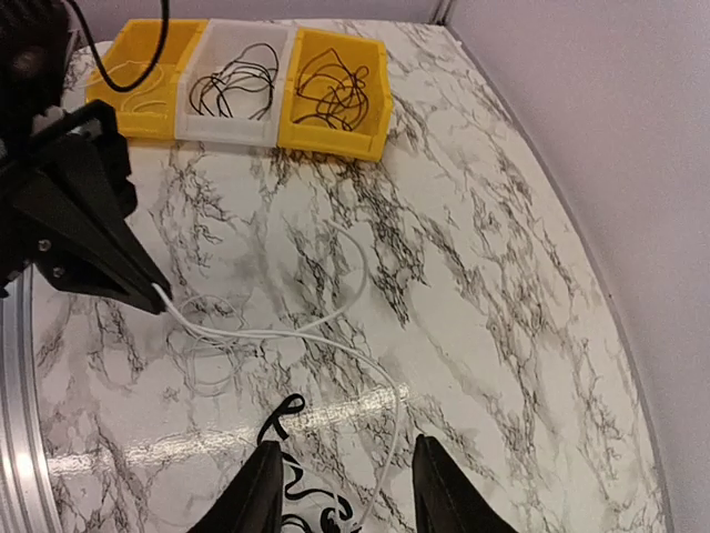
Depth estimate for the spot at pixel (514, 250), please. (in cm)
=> 45.5 centimeters
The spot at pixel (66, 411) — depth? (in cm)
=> 27.4 centimeters
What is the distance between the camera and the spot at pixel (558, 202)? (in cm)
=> 51.4 centimeters
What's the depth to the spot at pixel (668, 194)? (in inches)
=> 14.1 inches
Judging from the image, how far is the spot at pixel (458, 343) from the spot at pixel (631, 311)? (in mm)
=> 300 millimeters
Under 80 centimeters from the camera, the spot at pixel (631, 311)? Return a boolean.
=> true
